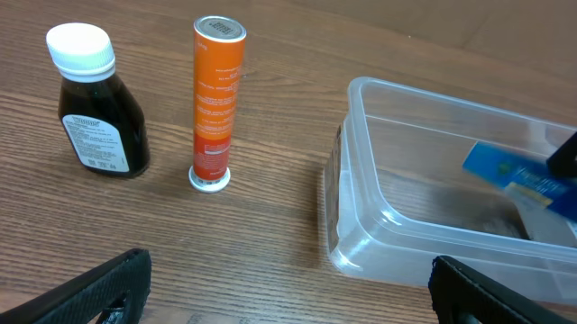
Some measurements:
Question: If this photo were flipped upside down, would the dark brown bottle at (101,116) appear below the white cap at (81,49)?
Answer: no

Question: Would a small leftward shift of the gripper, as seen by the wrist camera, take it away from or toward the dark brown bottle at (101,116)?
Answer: toward

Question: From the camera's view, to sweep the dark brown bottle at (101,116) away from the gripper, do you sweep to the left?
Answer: yes

